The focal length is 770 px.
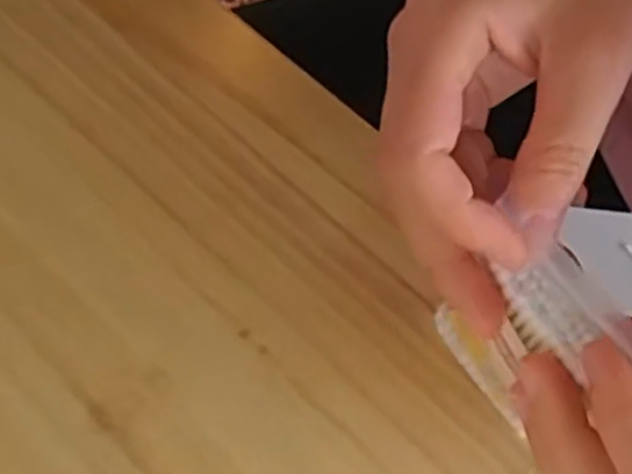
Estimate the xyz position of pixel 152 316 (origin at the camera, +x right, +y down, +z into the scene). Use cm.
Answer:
(-6.1, 3.0, 28.6)

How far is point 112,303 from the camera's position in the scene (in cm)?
28.7

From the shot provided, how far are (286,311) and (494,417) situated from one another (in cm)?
8.7

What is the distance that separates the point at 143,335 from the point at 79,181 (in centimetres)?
6.9

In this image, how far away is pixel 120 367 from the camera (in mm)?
280

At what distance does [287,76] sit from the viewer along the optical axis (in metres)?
0.325

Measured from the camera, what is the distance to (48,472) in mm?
269

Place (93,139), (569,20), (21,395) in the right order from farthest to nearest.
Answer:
(93,139)
(21,395)
(569,20)

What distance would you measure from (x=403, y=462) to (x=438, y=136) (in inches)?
5.00

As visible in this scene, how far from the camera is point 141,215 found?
30.0cm

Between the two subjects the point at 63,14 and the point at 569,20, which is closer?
the point at 569,20

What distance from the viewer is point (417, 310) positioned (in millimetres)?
293

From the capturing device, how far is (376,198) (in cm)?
30.8

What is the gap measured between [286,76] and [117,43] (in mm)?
74

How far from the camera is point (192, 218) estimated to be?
30.1cm

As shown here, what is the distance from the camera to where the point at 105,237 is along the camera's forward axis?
296 mm

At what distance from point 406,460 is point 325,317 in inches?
2.38

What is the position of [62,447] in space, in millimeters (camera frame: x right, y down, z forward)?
(-91, 76, 271)

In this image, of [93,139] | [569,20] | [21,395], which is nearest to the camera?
[569,20]

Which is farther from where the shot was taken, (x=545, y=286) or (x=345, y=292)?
(x=345, y=292)

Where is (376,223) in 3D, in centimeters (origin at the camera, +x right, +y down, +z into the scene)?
(2.4, -0.5, 30.4)

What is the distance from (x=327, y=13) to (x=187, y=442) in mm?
229

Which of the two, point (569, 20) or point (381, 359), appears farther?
point (381, 359)
